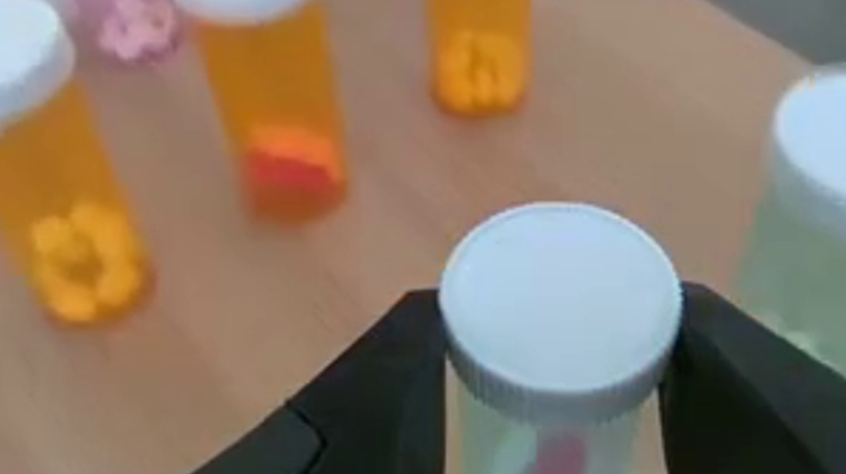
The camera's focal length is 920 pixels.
Question: What is the depth value of the white cap at pixel (563,279) (m)? No need to be exact.
Answer: The range from the camera to the white cap at pixel (563,279) is 0.10 metres.

Question: Does the white cap at pixel (563,279) measure less than 0.057 metres from side to side? Reply YES or NO.
Answer: YES

